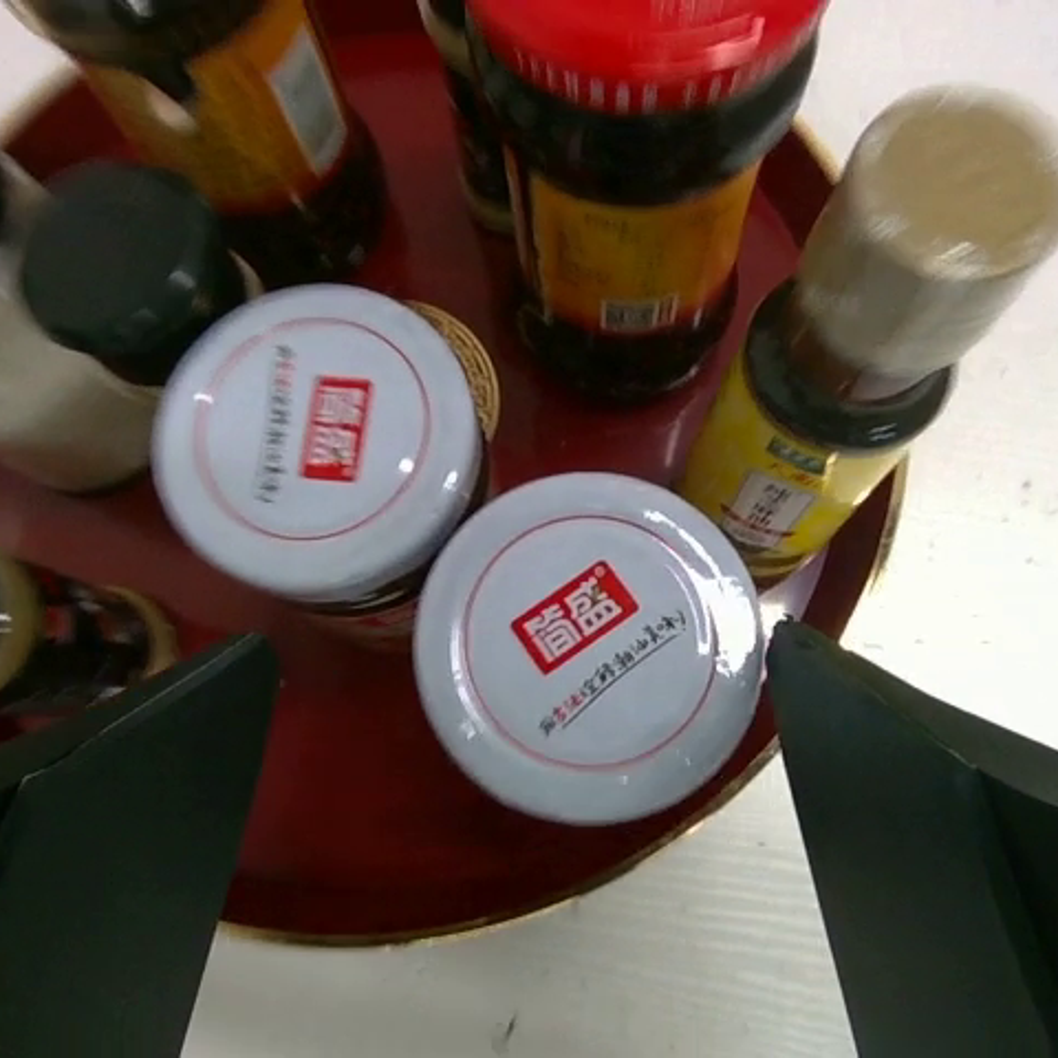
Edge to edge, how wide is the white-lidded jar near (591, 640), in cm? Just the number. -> 6.0
